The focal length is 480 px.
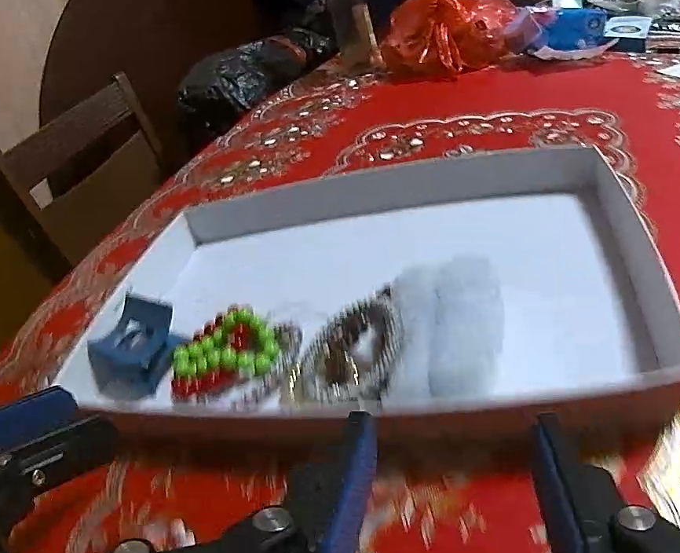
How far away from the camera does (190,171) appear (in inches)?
24.99

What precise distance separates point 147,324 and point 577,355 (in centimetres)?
24.7

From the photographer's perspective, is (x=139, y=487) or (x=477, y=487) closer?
(x=477, y=487)

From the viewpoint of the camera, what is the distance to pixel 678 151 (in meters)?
0.32

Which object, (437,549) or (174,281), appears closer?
(437,549)

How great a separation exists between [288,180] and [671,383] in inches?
16.09

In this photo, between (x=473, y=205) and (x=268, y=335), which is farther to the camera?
(x=473, y=205)

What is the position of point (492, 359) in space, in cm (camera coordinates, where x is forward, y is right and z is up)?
(17.5, 5.7, -3.1)

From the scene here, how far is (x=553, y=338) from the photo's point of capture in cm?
21.2

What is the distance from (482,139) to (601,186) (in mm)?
169

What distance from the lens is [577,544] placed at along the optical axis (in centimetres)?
6.4

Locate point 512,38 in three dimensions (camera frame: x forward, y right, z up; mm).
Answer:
(630, 240, 361)

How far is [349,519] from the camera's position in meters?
0.08

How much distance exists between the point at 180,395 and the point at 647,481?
0.23 metres

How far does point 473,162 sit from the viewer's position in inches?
12.79

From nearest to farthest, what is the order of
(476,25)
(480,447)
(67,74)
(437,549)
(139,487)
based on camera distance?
(437,549)
(480,447)
(139,487)
(476,25)
(67,74)

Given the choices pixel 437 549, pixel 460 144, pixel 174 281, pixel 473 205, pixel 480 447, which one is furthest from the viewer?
pixel 460 144

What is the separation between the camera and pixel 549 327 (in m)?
0.22

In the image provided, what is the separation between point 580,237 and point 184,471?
25.9 cm

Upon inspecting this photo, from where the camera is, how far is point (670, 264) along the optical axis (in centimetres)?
22.5

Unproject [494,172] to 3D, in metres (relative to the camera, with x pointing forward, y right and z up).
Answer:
(0.323, 0.106, 0.074)

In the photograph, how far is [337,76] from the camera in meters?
0.85

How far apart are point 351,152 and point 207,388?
0.32 metres
